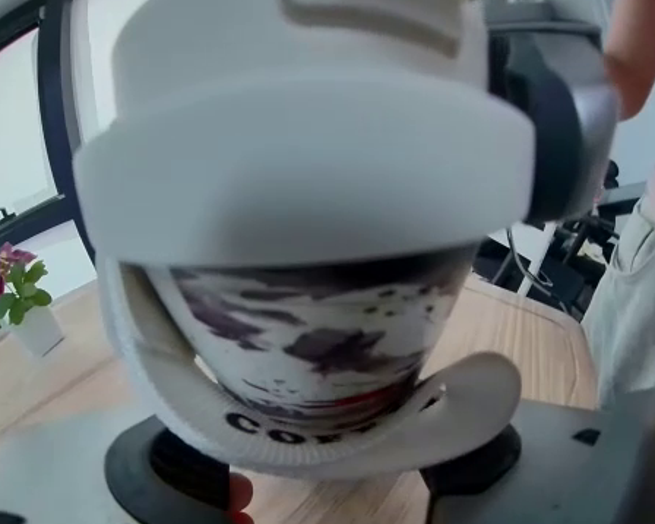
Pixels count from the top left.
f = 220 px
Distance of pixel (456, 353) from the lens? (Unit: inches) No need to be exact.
It's 7 in away.
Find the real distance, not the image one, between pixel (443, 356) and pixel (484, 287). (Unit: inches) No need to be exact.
~6 in
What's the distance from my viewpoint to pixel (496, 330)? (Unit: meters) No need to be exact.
Estimated at 0.21 m.
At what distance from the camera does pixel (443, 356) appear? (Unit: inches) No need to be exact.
Maybe 7 in.
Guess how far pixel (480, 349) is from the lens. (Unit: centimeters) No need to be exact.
I'd say 19 cm.
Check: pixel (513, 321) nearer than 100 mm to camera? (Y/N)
N.
